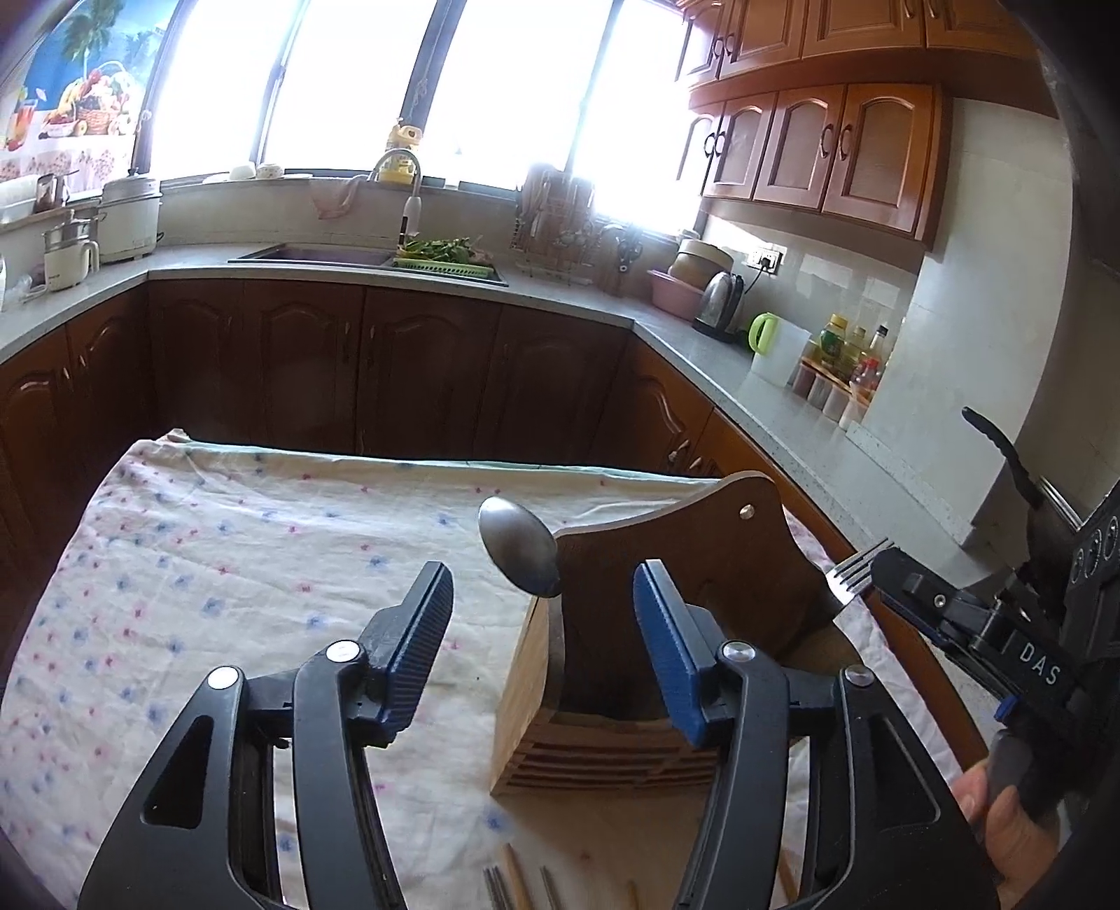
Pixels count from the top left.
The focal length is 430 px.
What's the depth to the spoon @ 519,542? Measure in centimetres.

12.1

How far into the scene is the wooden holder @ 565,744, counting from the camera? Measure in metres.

0.133

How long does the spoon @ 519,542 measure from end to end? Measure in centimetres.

3.6

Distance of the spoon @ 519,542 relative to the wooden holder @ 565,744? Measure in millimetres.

83

